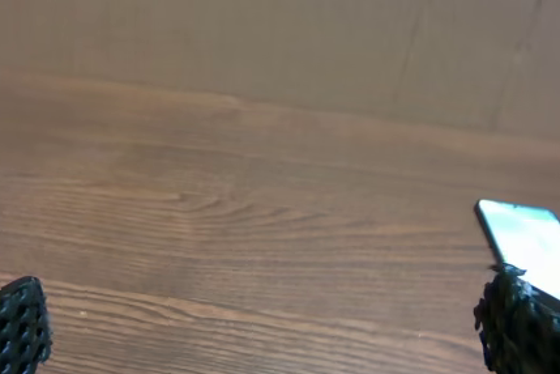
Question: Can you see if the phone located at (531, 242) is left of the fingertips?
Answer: No

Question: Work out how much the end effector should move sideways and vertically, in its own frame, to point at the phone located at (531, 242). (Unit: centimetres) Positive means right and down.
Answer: (25.2, 17.1)

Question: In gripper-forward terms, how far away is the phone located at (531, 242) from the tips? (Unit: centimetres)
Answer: 23.5

